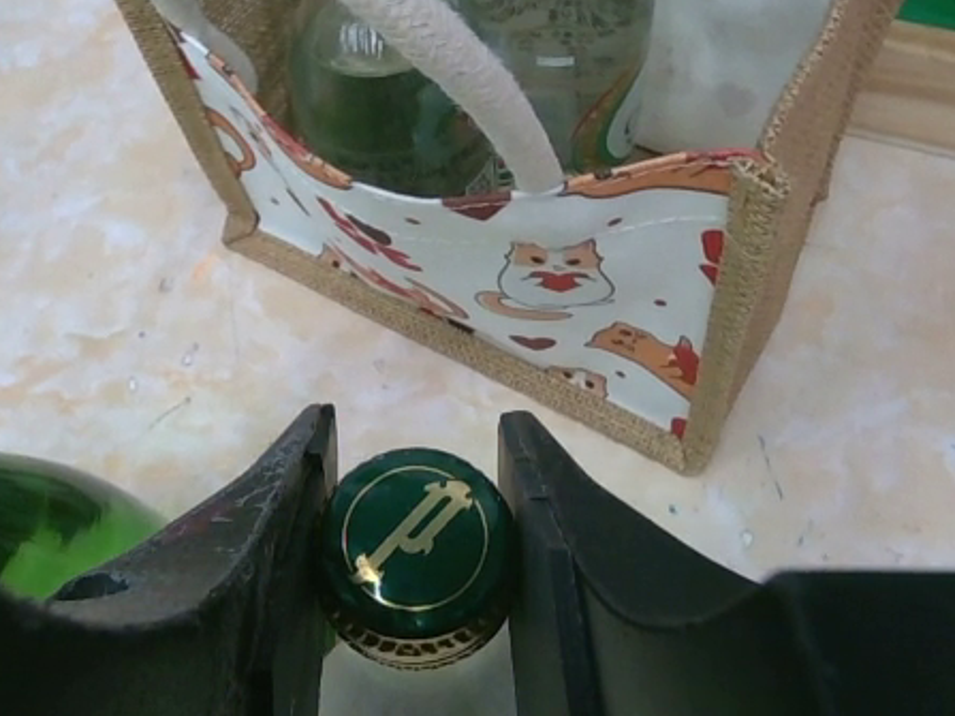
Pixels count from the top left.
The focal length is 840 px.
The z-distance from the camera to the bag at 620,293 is 23.8 centimeters.
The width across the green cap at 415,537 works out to 2.5 centimeters.
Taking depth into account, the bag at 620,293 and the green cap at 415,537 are 14.5 centimeters apart.
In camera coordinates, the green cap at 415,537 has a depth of 10.8 centimeters.
